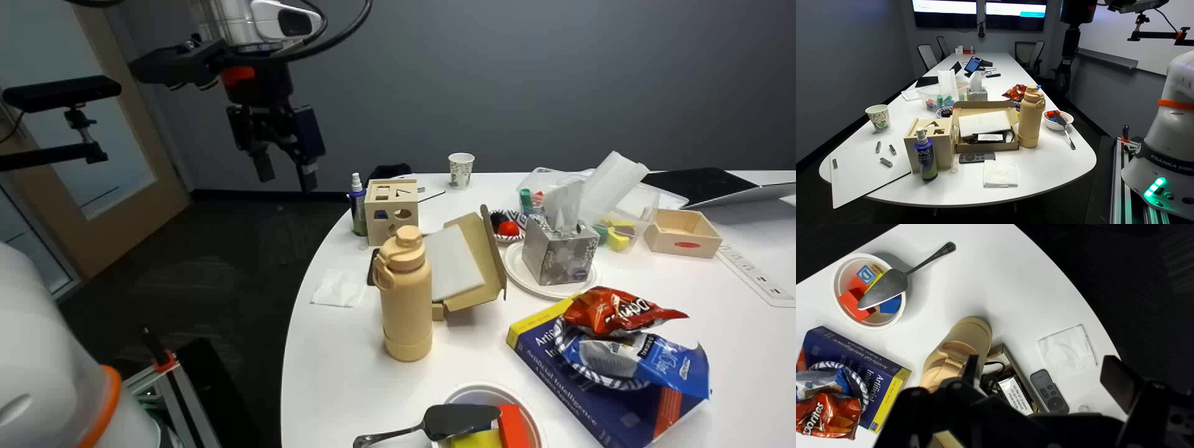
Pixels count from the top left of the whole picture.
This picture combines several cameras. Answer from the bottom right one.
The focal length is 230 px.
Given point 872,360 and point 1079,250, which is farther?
point 1079,250

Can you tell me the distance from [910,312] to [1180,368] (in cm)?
150.2

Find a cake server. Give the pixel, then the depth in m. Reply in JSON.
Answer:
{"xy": [889, 284], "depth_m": 0.442}

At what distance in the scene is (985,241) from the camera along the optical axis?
1.527 feet

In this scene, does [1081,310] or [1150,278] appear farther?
[1150,278]

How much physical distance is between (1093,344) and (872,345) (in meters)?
0.527

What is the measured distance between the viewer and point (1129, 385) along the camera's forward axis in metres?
0.127

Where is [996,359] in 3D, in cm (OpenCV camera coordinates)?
(0.0, 5.2, 53.1)

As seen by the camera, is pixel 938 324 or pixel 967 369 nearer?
pixel 967 369

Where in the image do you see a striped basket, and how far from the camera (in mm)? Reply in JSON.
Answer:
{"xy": [861, 385], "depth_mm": 509}

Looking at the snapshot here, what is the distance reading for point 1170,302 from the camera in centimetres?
119.8

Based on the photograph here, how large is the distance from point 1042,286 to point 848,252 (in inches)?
50.20

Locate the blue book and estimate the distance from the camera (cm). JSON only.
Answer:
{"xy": [876, 373], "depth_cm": 53.4}

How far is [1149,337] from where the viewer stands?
50.03 inches

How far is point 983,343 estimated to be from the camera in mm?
426

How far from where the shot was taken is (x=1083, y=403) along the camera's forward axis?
569mm

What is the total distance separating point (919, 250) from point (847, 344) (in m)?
0.287

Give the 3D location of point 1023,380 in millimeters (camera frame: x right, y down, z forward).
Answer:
(64, 103, 537)

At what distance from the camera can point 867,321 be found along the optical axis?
19.30 inches

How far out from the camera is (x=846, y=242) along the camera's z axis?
1250mm
